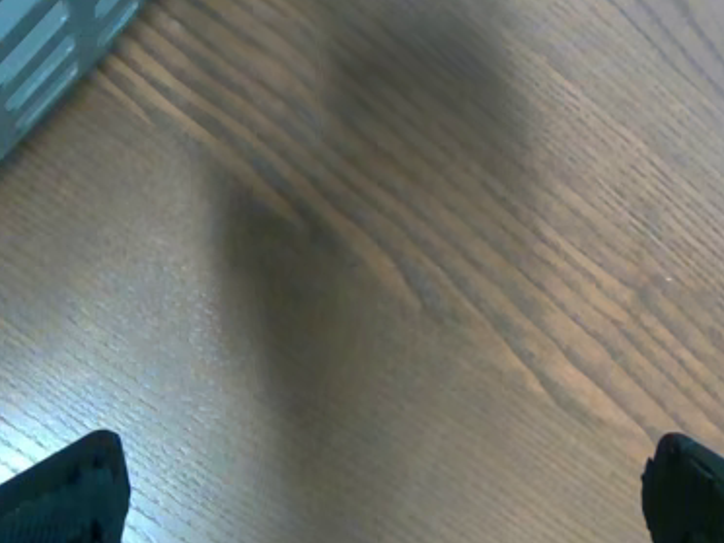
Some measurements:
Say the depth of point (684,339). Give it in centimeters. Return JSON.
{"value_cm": 31.6}
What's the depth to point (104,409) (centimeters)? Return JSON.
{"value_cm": 24.1}
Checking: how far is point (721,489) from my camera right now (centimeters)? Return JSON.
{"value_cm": 7.4}
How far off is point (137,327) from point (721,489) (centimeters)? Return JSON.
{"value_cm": 21.6}
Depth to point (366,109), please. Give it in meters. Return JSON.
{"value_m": 0.282}
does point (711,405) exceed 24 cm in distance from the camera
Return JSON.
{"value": true}
